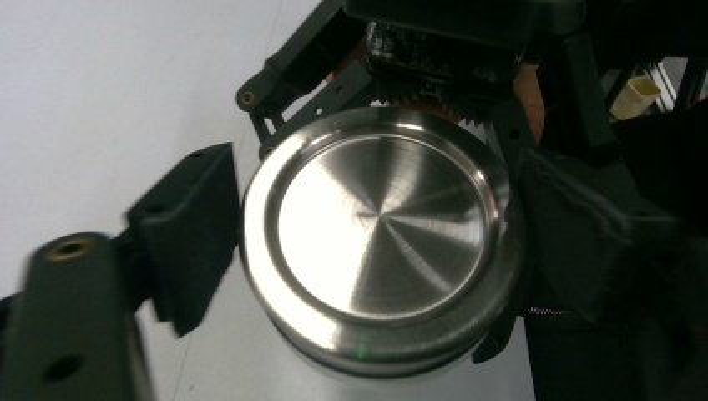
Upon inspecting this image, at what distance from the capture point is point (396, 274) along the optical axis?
0.269 feet

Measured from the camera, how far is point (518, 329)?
0.222 metres

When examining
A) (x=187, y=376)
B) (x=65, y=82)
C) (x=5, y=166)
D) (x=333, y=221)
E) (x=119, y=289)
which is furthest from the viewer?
(x=65, y=82)

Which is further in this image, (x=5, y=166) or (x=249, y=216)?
(x=5, y=166)

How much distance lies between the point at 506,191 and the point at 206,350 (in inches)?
7.74

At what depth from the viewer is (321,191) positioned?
0.092 m

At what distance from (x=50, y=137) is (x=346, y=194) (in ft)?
1.013

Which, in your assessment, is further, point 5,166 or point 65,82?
point 65,82

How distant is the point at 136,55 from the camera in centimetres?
32.9

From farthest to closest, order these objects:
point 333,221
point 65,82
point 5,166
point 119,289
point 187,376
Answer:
1. point 65,82
2. point 5,166
3. point 187,376
4. point 333,221
5. point 119,289

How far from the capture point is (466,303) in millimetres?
80

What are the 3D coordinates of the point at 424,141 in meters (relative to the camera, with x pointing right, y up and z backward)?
(0.019, 0.016, -0.097)

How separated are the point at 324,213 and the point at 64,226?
0.250m

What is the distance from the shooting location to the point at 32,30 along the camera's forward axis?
1.127 feet

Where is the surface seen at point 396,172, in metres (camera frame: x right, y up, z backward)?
(0.011, 0.007, -0.093)

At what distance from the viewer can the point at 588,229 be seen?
2.81 inches

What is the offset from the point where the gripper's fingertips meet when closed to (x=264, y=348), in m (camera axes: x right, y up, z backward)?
(-0.058, -0.092, -0.106)

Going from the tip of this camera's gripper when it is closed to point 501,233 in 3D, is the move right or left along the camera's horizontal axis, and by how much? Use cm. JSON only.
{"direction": "right", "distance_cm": 3.0}

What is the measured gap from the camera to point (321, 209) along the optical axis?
90 millimetres

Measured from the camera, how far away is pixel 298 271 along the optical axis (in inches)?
3.27

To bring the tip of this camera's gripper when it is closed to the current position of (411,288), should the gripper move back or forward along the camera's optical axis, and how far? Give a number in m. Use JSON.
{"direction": "back", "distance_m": 0.027}

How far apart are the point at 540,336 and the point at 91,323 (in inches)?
9.15

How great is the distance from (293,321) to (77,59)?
1.236 ft

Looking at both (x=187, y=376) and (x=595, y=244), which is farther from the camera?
(x=187, y=376)

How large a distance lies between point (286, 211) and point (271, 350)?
0.153m

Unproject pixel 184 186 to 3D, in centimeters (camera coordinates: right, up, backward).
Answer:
(-3.9, 0.3, -8.2)

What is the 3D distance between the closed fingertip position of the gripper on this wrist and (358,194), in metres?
0.017
